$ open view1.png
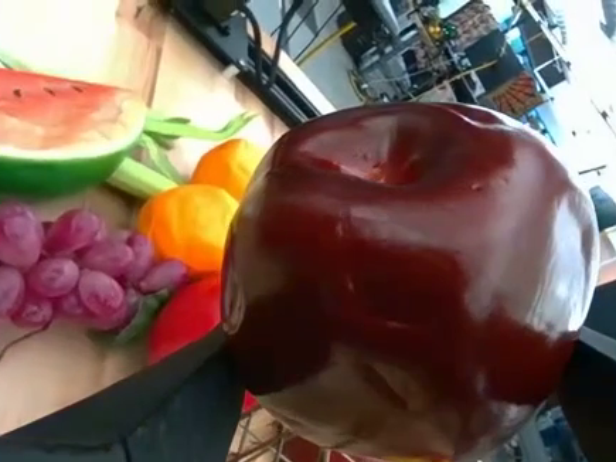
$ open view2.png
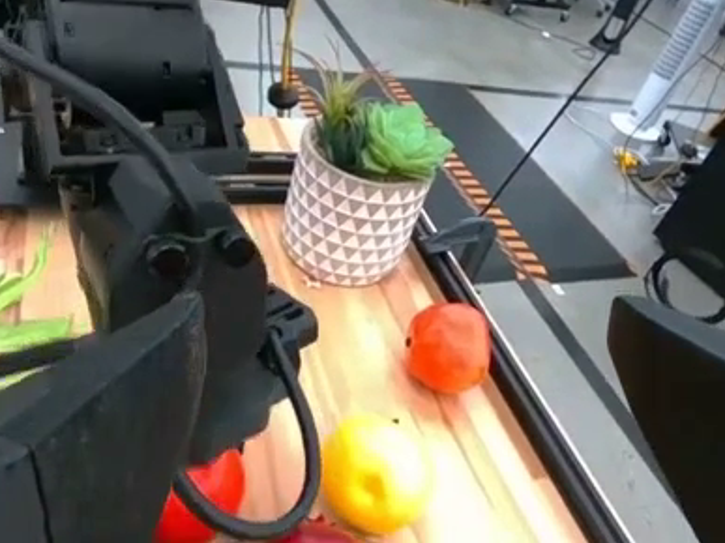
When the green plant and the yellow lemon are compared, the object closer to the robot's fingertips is the yellow lemon.
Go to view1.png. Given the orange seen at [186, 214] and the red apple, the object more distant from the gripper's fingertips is the orange.
